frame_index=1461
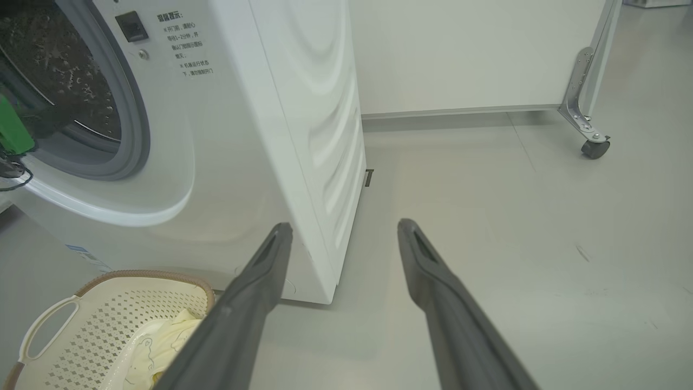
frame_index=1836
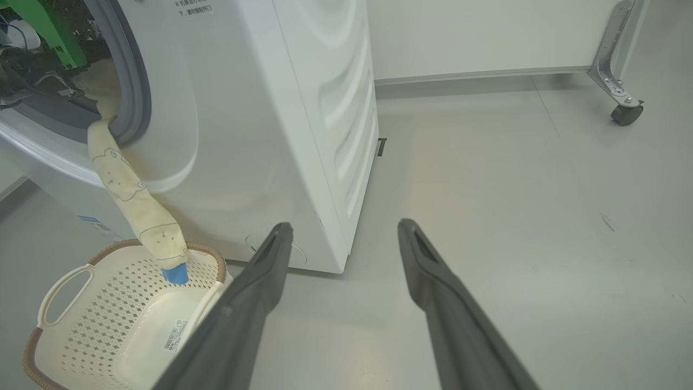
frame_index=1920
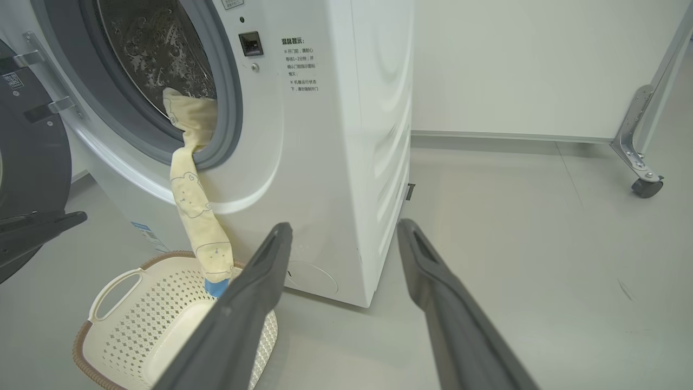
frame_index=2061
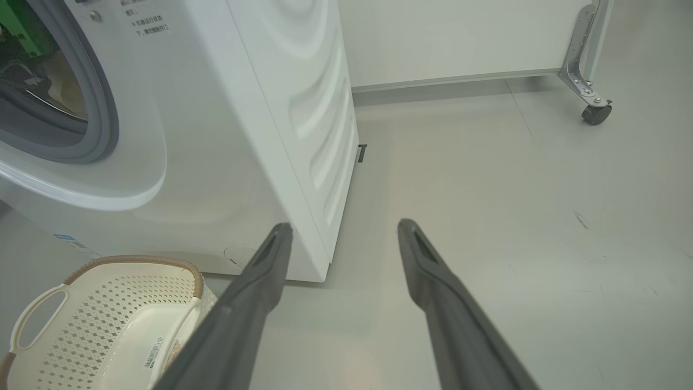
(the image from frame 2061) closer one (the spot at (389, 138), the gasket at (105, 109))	gasket at (105, 109)
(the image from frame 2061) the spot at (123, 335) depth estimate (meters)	0.493
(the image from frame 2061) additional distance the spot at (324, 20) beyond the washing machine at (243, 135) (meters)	0.181
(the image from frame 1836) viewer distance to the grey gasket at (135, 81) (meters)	0.271
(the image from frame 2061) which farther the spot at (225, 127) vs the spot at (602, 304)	spot at (602, 304)
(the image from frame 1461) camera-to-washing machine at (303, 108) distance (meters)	0.332
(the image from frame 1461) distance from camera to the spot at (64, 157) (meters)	0.375
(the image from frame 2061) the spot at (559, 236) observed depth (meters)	0.487
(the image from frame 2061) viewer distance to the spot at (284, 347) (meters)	0.437
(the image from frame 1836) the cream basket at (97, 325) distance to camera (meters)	0.445
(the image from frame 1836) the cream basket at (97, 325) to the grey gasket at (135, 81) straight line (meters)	0.443
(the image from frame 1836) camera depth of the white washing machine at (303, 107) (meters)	0.286
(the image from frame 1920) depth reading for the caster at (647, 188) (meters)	0.646
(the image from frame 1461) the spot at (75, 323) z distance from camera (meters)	0.430
